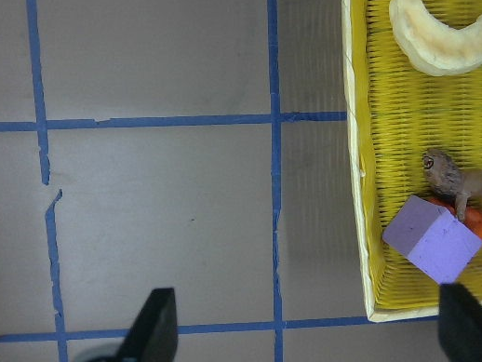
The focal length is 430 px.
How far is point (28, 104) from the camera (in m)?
0.441
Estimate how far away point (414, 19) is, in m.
0.407
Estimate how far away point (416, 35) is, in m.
0.406
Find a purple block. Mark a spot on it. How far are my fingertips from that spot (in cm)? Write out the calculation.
Where the fingertips would meet: pixel (304, 295), depth: about 16.0 cm
Purple block: pixel (424, 232), depth: about 40.8 cm
Ahead = object depth - fingertip depth = 40.8 - 16.0 = 24.8 cm
Right of the fingertips: about 13.2 cm
Down from the fingertips: about 2.9 cm
Straight-line distance = sqrt(ahead^2 + right^2 + down^2) = sqrt(24.8^2 + 13.2^2 + 2.9^2) = 28.2 cm
